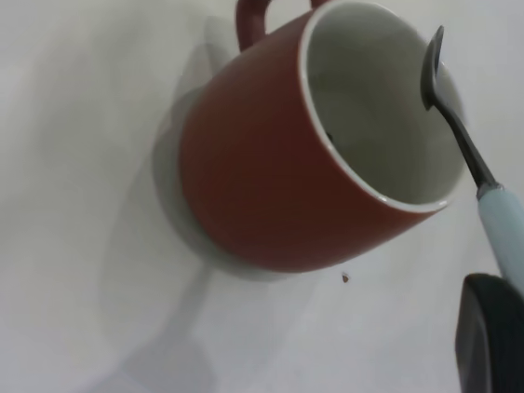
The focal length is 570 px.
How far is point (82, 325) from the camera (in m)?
0.202
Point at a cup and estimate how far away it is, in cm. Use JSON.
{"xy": [315, 155], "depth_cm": 18.1}
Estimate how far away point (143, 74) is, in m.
0.248
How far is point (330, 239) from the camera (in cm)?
20.6
